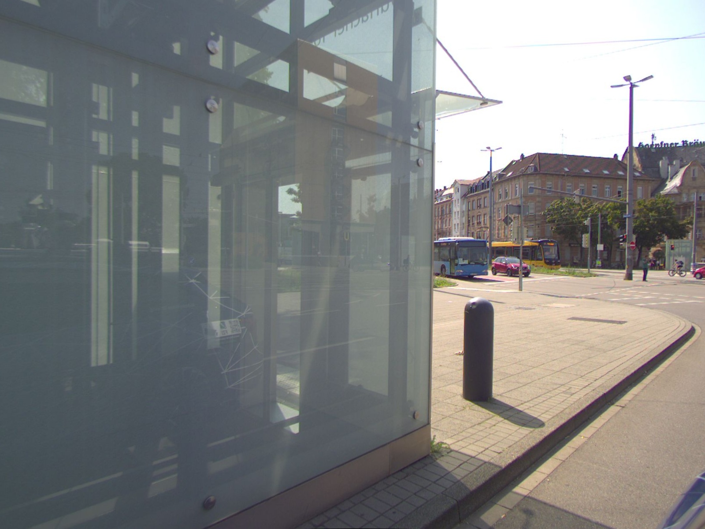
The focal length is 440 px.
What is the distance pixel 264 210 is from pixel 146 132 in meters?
0.62

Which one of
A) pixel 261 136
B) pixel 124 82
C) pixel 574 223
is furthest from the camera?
pixel 574 223

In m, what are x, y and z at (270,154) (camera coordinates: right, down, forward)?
(-0.40, -0.52, 2.15)

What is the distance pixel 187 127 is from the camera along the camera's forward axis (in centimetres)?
186

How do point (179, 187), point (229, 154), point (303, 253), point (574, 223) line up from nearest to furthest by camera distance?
point (179, 187), point (229, 154), point (303, 253), point (574, 223)

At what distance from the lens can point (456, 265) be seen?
3153cm

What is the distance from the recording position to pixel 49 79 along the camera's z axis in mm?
1508

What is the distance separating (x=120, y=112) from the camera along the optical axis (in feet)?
5.49

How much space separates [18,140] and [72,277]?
1.52 ft

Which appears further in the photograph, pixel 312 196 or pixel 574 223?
pixel 574 223

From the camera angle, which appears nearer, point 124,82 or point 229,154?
point 124,82

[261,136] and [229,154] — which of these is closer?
[229,154]

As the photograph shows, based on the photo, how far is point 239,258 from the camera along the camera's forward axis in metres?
2.06

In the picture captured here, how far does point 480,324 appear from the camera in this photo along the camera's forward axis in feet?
32.2

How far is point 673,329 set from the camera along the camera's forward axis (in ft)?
29.1

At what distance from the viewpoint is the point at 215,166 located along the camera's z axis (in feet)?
6.44

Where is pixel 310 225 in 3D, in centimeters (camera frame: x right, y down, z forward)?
(-23, -21, 236)

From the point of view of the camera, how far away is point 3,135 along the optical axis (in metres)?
1.42

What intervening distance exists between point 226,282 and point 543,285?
1011 inches

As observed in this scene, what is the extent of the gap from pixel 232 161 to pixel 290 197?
360 mm

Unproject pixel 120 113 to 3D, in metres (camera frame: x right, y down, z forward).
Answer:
(-0.88, -0.55, 1.67)

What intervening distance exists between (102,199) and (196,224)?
1.22 ft

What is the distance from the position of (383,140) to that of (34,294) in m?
1.97
